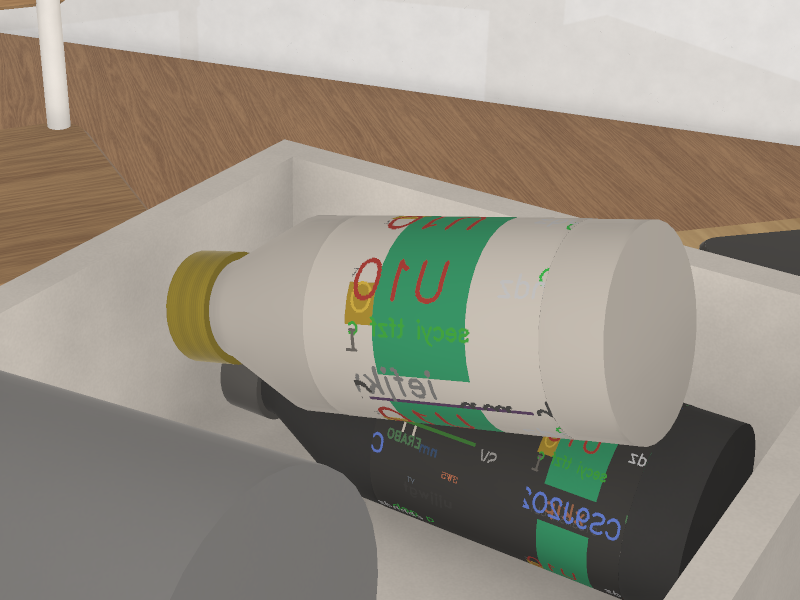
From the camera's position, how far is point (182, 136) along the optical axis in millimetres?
2977

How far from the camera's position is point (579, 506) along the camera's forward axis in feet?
1.143

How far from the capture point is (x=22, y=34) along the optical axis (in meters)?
3.536

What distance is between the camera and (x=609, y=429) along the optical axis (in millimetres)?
303

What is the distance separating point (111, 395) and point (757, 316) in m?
0.178

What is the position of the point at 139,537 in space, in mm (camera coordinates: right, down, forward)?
(-41, 38, 227)

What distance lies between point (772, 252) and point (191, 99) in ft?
8.951

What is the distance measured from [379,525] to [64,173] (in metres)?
1.310

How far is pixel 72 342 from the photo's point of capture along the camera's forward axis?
378 millimetres

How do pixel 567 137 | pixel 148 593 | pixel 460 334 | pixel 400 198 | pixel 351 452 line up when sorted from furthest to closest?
1. pixel 567 137
2. pixel 400 198
3. pixel 351 452
4. pixel 460 334
5. pixel 148 593

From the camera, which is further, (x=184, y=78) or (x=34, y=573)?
(x=184, y=78)

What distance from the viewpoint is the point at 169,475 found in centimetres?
23.7

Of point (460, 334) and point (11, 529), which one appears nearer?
point (11, 529)

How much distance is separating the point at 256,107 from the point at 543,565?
283.8 centimetres

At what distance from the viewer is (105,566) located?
226 mm

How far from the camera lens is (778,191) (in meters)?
2.806

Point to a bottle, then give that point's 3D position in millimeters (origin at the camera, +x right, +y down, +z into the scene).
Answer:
[456, 321], at (12, 5, 312)

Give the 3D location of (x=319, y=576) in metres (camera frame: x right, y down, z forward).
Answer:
(-0.014, 0.049, 0.254)
